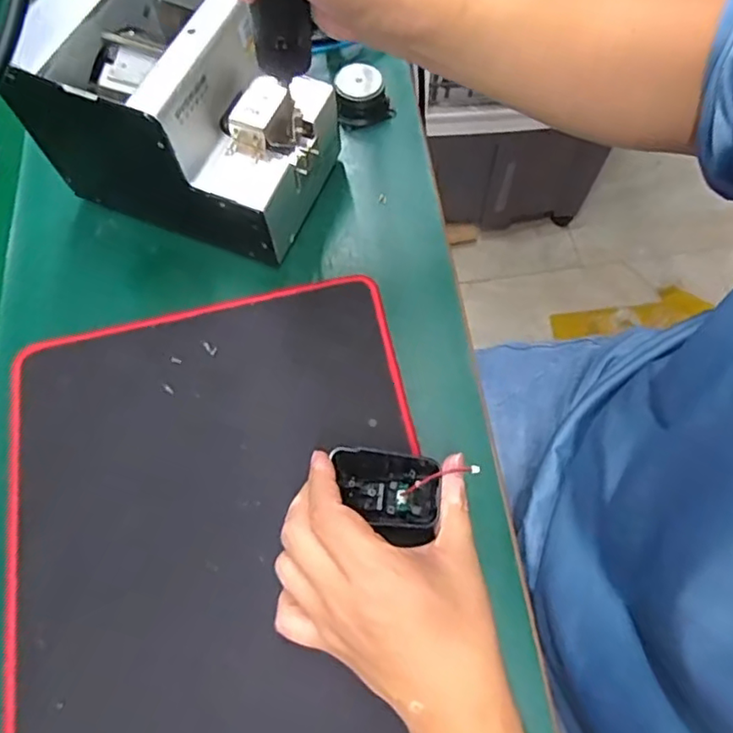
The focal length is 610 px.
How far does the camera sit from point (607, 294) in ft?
4.16

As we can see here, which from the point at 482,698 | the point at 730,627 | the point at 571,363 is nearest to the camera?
the point at 730,627

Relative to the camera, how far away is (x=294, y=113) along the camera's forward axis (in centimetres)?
42.6

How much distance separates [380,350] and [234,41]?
239 millimetres

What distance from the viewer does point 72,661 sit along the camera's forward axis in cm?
38.6

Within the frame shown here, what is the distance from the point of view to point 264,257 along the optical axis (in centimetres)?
47.0

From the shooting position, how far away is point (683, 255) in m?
1.22

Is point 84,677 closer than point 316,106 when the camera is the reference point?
Yes

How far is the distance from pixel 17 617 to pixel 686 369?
43.6cm

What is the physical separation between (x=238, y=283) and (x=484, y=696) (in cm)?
31.6

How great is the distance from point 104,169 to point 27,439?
7.89 inches

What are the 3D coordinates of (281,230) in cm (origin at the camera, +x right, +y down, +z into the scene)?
(-6.5, -10.5, 46.6)

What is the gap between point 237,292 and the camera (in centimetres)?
46.7

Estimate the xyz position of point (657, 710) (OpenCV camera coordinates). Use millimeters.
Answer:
(157, 185, 336)

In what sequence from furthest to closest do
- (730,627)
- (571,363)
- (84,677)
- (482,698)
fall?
(571,363)
(84,677)
(482,698)
(730,627)

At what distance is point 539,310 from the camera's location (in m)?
1.27

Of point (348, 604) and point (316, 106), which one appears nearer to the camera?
point (348, 604)

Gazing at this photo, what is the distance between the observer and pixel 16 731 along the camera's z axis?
37.1 centimetres

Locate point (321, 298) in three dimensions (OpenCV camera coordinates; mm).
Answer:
(-34, -52, 461)

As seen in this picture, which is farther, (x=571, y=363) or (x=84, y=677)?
(x=571, y=363)

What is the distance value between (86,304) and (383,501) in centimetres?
27.2

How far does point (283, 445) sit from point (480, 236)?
95.3 centimetres

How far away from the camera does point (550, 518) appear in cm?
50.5
